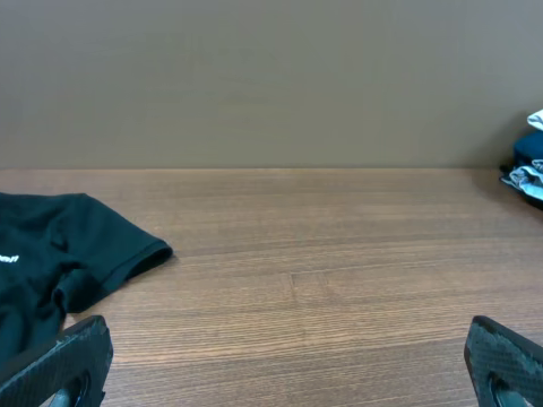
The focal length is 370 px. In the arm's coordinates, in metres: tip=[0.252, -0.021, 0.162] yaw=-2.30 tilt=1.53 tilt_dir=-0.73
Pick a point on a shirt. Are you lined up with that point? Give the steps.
Shirt: at (8, 271)
Where the gripper would land if it went straight down: below the image
Offset right in the image ≈ -0.256 m
Offset up in the image ≈ 0.201 m
Image right, in the arm's axes = (cos(yaw), sin(yaw)) = (cos(-2.30), sin(-2.30)) = (-0.666, -0.746)
Image up, in the arm's axes = (-sin(yaw), cos(yaw)) = (0.746, -0.666)
Move = offset right × image right + offset up × image up = -0.256 × (-0.666, -0.746) + 0.201 × (0.746, -0.666) = (0.320, 0.057) m
Goal = tip + move = (0.252, -0.021) + (0.320, 0.057) = (0.572, 0.036) m
Distance to move = √(0.320² + 0.057²) = 0.325 m
Lined up (within 0.02 m)? 0.325 ≥ 0.02, so no
